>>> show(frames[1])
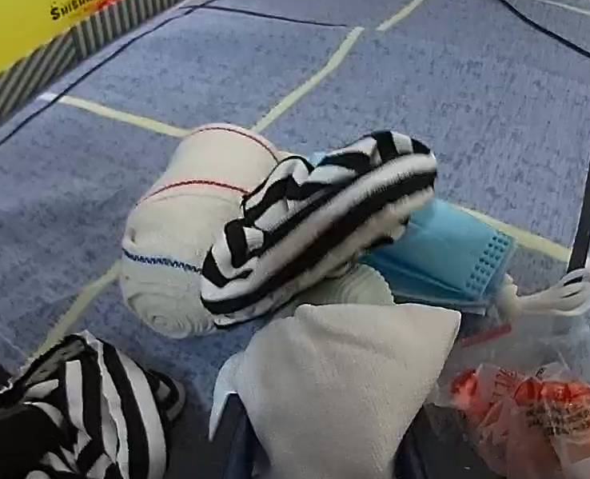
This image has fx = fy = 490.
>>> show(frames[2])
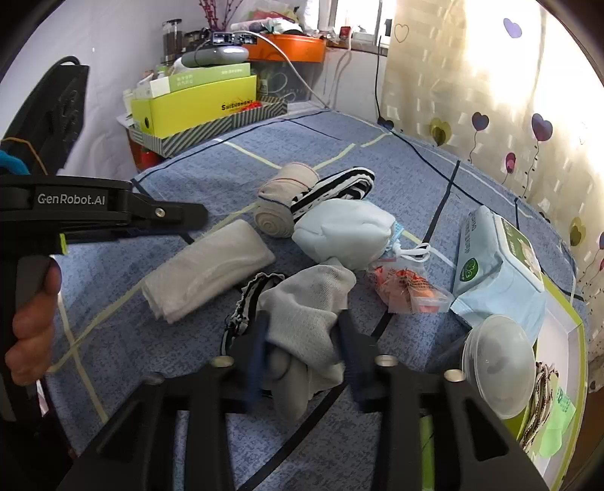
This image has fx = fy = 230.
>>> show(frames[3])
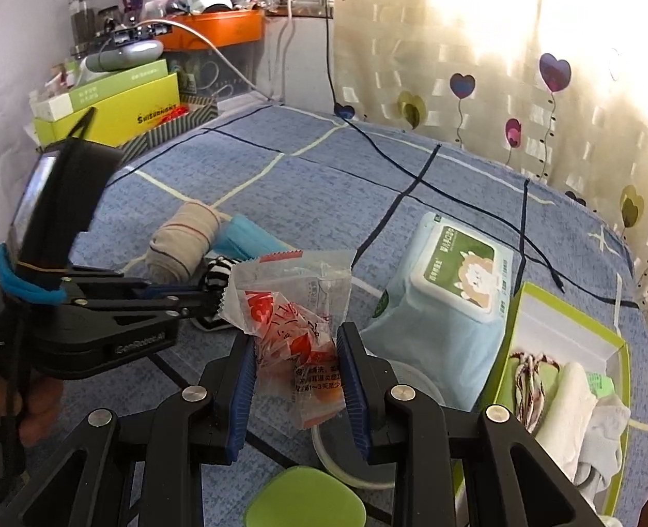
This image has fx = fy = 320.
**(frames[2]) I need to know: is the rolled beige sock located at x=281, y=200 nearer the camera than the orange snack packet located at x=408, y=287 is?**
No.

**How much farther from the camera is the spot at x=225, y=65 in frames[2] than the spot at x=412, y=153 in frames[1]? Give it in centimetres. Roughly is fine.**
22 centimetres.

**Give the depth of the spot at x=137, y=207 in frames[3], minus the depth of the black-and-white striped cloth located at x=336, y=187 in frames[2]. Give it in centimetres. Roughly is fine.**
17 centimetres.

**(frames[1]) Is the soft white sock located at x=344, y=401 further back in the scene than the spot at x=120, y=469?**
No.

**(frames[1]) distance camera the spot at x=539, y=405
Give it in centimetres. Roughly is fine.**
11 centimetres.

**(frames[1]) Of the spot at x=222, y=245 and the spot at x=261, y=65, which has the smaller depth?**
The spot at x=222, y=245.

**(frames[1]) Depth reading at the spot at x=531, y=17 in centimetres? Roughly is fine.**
35 centimetres.

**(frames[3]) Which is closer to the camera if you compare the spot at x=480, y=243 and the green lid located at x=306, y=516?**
The green lid located at x=306, y=516.

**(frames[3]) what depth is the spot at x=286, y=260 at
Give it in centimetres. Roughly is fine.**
12 centimetres.

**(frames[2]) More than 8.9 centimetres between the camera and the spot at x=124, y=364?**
Yes.

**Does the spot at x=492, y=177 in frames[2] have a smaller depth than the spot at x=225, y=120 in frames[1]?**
No.

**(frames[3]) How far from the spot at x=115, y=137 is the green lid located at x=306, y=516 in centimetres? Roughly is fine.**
59 centimetres.

